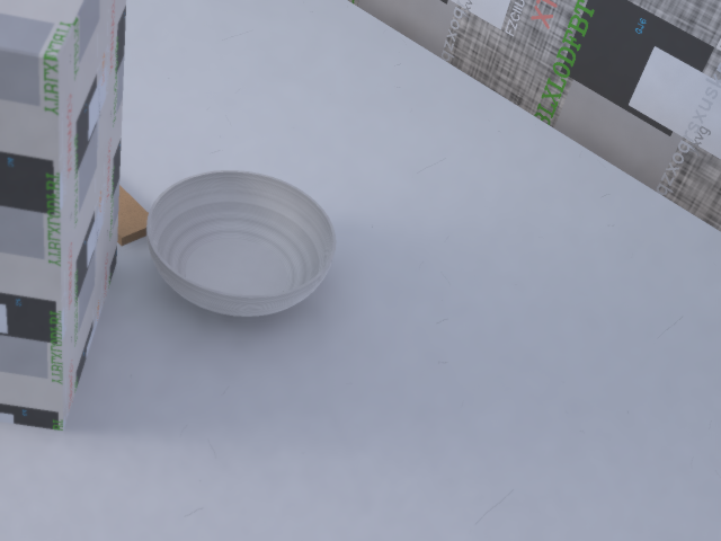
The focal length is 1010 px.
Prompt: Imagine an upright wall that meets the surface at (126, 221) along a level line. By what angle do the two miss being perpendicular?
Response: 0 deg

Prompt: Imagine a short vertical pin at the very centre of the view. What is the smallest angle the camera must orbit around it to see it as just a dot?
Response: 48 deg

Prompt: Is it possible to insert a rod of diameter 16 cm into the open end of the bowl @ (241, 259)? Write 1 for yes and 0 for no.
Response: 0

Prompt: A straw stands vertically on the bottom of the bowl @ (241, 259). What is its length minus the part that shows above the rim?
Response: 3 cm

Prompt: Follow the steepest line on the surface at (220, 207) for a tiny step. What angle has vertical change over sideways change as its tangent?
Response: 51 deg

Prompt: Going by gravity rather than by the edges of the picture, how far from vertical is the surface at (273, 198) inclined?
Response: 20 deg

